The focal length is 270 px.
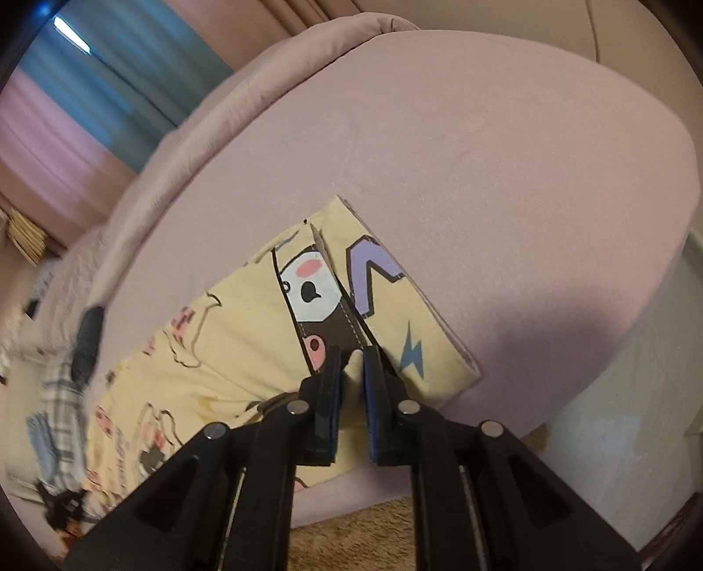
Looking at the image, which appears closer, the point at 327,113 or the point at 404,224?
the point at 404,224

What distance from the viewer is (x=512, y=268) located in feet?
0.38

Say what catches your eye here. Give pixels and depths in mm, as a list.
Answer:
- pink bed (483, 153): 149 mm
- yellow cartoon-print pants (219, 333): 190 mm

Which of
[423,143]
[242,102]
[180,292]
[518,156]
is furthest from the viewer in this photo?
[242,102]

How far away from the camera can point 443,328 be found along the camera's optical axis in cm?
12.2

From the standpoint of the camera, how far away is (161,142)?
2.912 ft

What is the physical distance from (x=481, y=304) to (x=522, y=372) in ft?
0.12

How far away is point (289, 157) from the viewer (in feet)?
0.92

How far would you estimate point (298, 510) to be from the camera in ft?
0.38

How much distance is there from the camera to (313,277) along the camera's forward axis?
0.514ft

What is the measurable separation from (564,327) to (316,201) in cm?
19.3

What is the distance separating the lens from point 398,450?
6.4 centimetres

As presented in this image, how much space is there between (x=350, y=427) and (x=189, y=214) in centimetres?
45.9

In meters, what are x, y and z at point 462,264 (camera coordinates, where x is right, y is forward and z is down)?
(0.056, 0.129, -0.012)

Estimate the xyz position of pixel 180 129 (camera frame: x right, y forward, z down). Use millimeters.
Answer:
(-721, 812, -667)

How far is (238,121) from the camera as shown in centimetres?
47.8

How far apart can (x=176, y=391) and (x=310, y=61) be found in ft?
2.10
